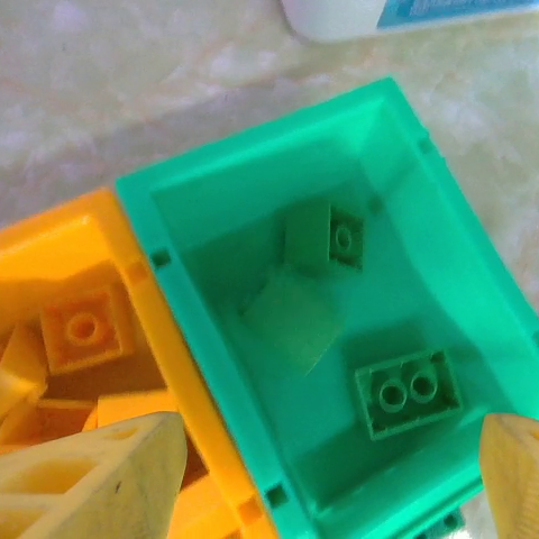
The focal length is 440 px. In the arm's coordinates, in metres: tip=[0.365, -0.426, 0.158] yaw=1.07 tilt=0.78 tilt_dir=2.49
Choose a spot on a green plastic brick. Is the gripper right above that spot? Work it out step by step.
Green plastic brick: at (408, 392)
Where the gripper would land: (293, 395)
Gap right in the picture ~ 0.054 m
Gap up in the picture ~ 0.002 m
Picture right, in the arm's axes = (cos(yaw), sin(yaw)) = (cos(1.07), sin(1.07)) = (0.480, 0.877)
Picture up, in the arm's axes = (-sin(yaw), cos(yaw)) = (-0.877, 0.480)
Move = gap right * picture right + gap up * picture up = 0.054 * (0.480, 0.877) + 0.002 * (-0.877, 0.480) = (0.024, 0.048) m
New position = tip + move = (0.365, -0.426) + (0.024, 0.048) = (0.389, -0.378) m
Length of the move = sqrt(0.024**2 + 0.048**2) = 0.054 m
Lined up (within 0.02 m)? 0.054 >= 0.02, so no
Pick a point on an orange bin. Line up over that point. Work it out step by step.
Orange bin: at (53, 274)
Where the gripper would land: (293, 395)
Gap right in the picture ~ -0.100 m
Gap up in the picture ~ 0.045 m
Picture right, in the arm's axes = (cos(yaw), sin(yaw)) = (cos(1.07), sin(1.07)) = (0.480, 0.877)
Picture up, in the arm's axes = (-sin(yaw), cos(yaw)) = (-0.877, 0.480)
Move = gap right * picture right + gap up * picture up = -0.100 * (0.480, 0.877) + 0.045 * (-0.877, 0.480) = (-0.087, -0.066) m
New position = tip + move = (0.365, -0.426) + (-0.087, -0.066) = (0.278, -0.492) m
Length of the move = sqrt((-0.087)**2 + (-0.066)**2) = 0.109 m
Lined up to begin with (within 0.02 m)? 0.109 >= 0.02, so no
